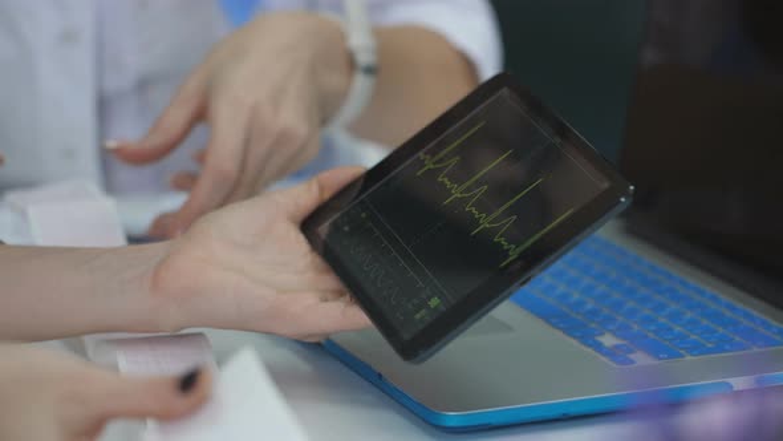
Measured across, the tablet located at (465, 215) comes to 13.2cm.
The physical length of the tablet located at (465, 215) comes to roughly 20.0cm.
